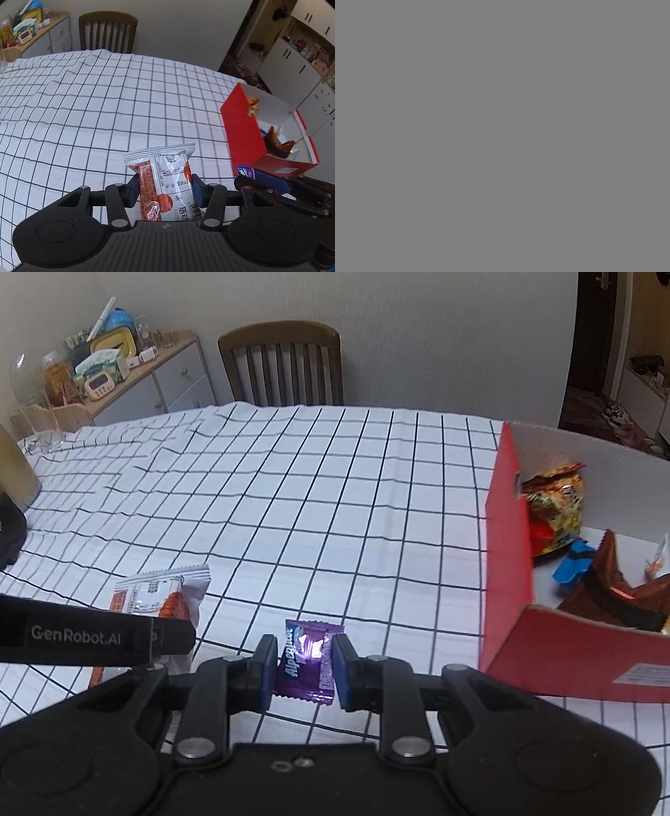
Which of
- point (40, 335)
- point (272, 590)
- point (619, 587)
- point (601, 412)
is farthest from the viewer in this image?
point (601, 412)

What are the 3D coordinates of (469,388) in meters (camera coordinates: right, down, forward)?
(0.421, -0.481, 1.005)

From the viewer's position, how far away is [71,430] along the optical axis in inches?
24.58

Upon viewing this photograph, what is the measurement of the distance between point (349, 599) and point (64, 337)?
115.0 centimetres

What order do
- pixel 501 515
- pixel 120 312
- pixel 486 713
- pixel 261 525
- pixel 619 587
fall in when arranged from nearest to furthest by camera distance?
pixel 486 713, pixel 619 587, pixel 501 515, pixel 261 525, pixel 120 312

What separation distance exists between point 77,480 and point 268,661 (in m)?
0.556

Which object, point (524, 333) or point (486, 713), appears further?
point (524, 333)

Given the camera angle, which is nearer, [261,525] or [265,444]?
[261,525]

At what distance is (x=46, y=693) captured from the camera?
0.229 meters

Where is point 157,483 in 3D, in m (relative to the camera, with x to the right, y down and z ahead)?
(-0.228, -0.080, 0.429)

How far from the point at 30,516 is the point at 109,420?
0.348 m

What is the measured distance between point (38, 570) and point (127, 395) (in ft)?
1.865

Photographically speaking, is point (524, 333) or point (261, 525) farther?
point (524, 333)

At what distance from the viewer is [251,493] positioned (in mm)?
390

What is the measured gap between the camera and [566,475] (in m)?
0.263

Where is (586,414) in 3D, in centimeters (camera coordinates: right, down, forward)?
(163.3, -83.7, 184.2)

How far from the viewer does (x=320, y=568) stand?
0.308 metres

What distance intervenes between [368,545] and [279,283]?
37.16 inches

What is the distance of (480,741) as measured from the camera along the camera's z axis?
5.6 centimetres

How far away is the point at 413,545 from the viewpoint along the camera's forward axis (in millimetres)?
318

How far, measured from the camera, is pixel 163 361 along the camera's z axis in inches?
33.17

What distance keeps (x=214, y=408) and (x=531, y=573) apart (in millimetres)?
528

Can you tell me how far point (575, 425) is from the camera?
1.776 meters
